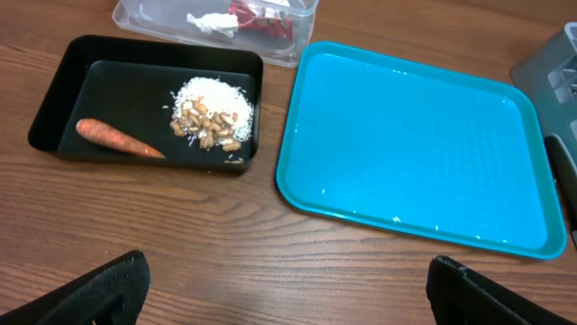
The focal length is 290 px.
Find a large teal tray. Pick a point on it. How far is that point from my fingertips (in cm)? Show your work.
Where the fingertips would meet: pixel (286, 267), depth ≈ 9.5 cm
Large teal tray: pixel (413, 156), depth ≈ 44.4 cm
Forward = object depth - fingertip depth = 44.4 - 9.5 = 34.9 cm
Right of the fingertips ≈ 18.9 cm
Down from the fingertips ≈ -4.4 cm
Distance = √(forward² + right² + down²) = √(34.9² + 18.9² + (-4.4)²) = 39.9 cm
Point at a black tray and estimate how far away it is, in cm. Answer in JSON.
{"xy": [119, 76], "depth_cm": 43.7}
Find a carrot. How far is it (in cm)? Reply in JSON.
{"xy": [93, 129], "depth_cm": 34.7}
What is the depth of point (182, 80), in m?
0.449
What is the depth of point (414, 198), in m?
0.415
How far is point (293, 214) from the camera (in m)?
0.384
